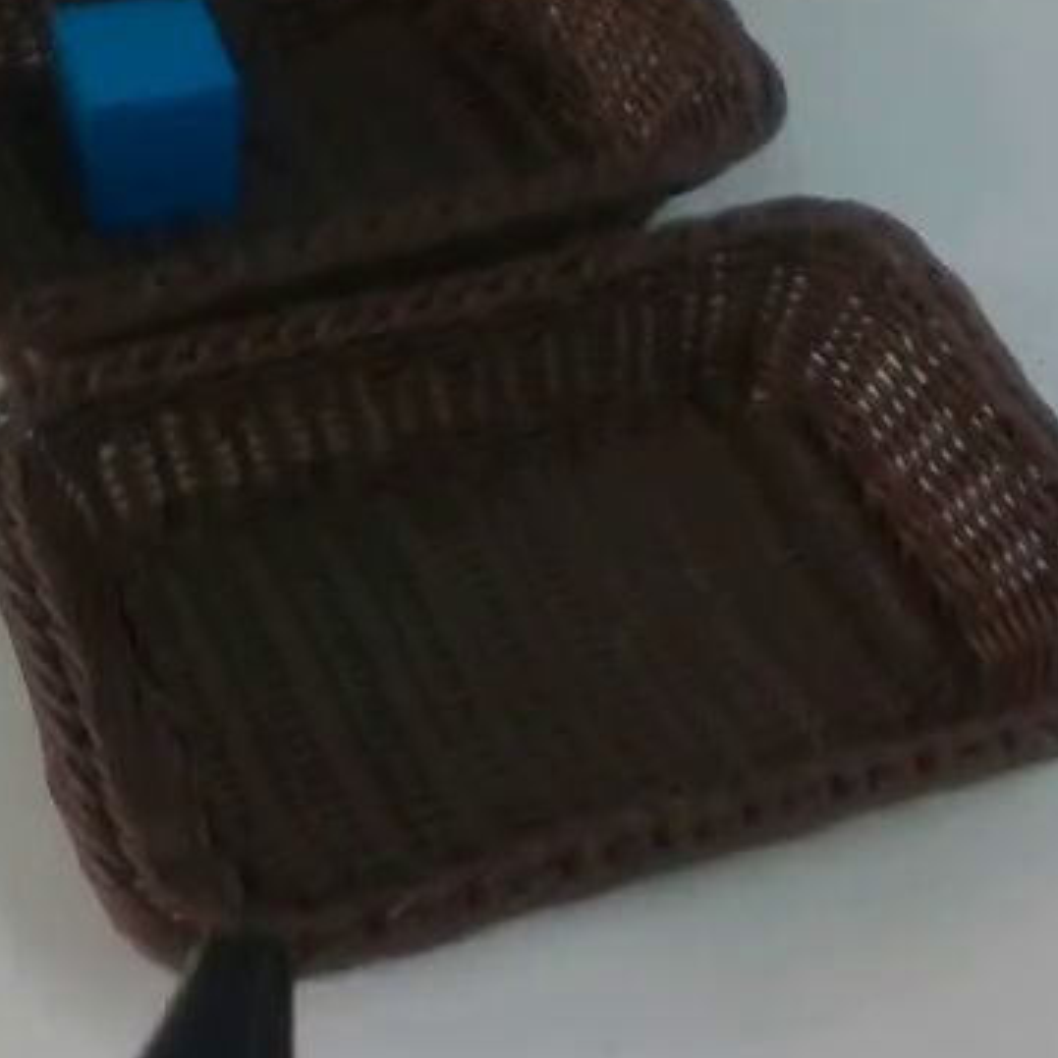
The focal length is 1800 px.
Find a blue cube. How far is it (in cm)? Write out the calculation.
Location: (145, 78)
Endpoints: (70, 122), (236, 98)
Apparent size = sqrt((236 - 70)^2 + (122 - 98)^2) = 168 px
Physical size: about 5.3 cm
Depth = focal length * physical size / apparent size = 1800 * 5.3 / 168 = 56.8 cm
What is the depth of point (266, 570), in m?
0.525
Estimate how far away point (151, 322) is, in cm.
51.2
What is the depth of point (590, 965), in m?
0.472
